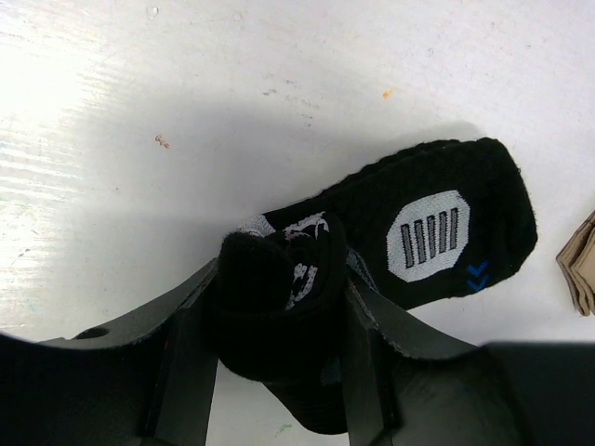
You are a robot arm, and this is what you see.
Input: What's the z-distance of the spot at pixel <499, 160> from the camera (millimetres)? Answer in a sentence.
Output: It's roughly 179 mm from the lens.
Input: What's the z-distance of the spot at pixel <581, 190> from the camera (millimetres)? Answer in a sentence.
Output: It's roughly 265 mm from the lens.
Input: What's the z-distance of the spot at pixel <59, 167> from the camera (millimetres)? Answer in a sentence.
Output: It's roughly 128 mm from the lens.
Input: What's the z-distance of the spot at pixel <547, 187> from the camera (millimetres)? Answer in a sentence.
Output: It's roughly 247 mm from the lens.
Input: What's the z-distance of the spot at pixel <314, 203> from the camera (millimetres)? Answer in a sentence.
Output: It's roughly 162 mm from the lens.
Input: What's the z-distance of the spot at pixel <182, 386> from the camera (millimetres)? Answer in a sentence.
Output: It's roughly 87 mm from the lens.
